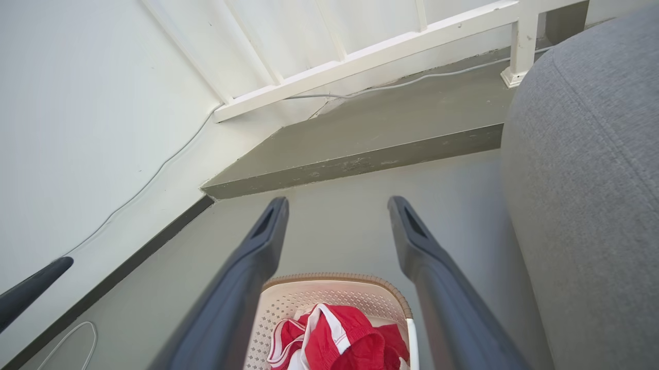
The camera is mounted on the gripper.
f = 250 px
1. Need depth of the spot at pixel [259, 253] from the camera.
approximately 8.0 cm
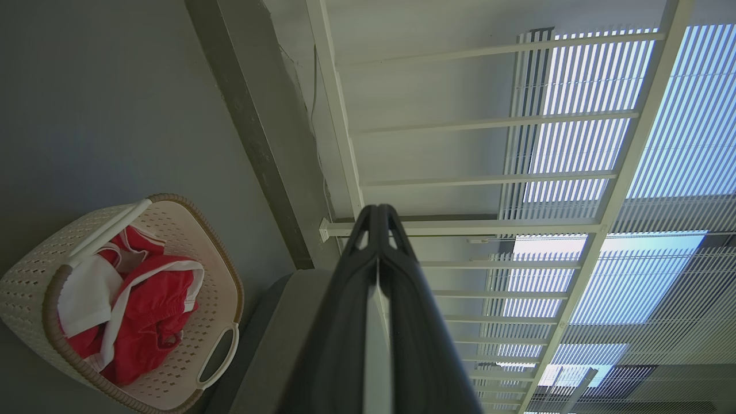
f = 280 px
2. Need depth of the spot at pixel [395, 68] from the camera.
approximately 93.5 cm
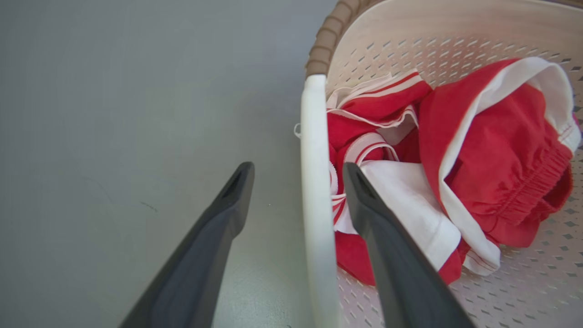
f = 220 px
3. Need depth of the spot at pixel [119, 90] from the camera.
approximately 25.4 cm
